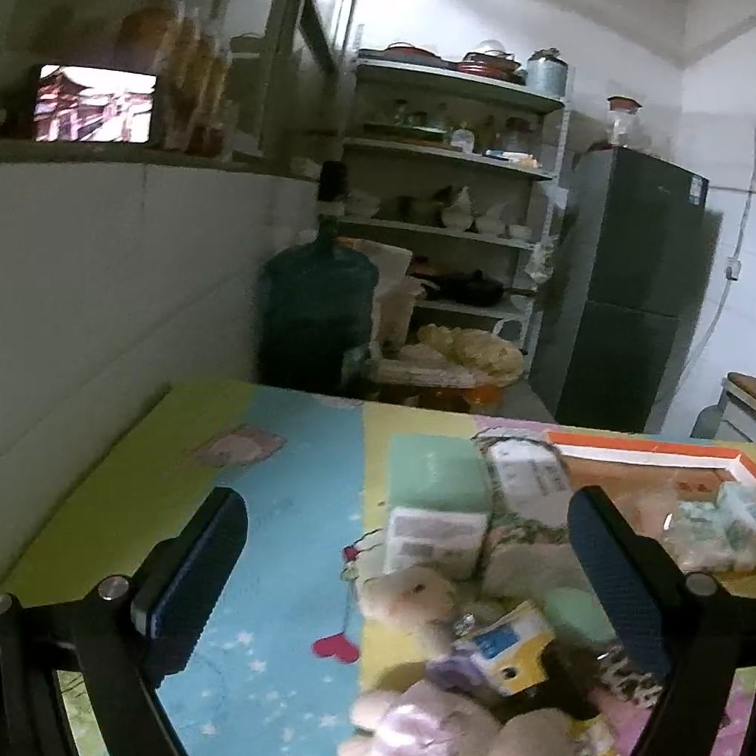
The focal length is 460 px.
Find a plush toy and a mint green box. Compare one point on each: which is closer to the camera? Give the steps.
Plush toy: at (429, 742), depth: about 15.1 cm
Mint green box: at (437, 472), depth: about 30.6 cm
Compare the depths: 15.1 < 30.6
Closer to the camera: plush toy
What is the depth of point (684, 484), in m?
0.441
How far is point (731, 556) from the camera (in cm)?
29.8
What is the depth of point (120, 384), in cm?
39.2
